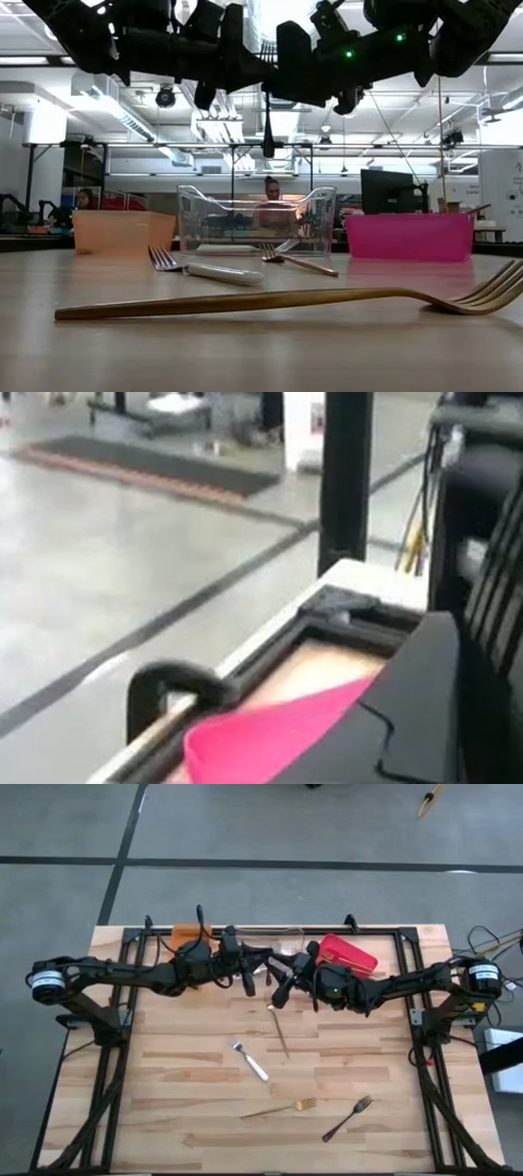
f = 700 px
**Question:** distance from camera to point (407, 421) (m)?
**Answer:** 4.65 meters.

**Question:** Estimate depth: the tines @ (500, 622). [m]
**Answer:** 0.09 meters.

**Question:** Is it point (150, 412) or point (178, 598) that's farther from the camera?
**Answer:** Point (150, 412).

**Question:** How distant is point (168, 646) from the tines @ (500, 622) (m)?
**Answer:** 2.26 meters.

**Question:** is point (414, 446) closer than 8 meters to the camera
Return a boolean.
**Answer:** True

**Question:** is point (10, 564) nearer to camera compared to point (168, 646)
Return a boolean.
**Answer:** False

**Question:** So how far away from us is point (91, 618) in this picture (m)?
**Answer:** 2.47 meters.

